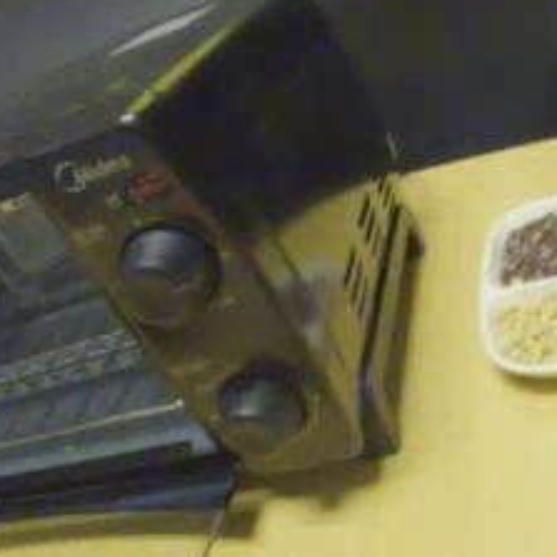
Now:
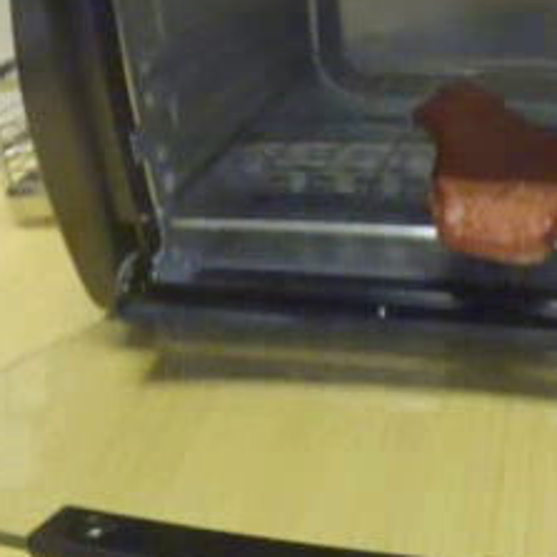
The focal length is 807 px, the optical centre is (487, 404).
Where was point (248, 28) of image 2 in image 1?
out of view
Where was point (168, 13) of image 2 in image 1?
out of view
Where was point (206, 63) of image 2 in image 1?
out of view
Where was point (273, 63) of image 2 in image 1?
out of view
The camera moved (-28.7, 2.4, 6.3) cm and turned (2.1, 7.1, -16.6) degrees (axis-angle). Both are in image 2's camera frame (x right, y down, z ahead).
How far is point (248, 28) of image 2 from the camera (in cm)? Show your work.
Match in image 1: out of view, so can't triangulate
Estimated depth: about 31.7 cm
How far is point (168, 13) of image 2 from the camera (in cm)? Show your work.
Match in image 1: out of view, so can't triangulate
Estimated depth: about 24.3 cm
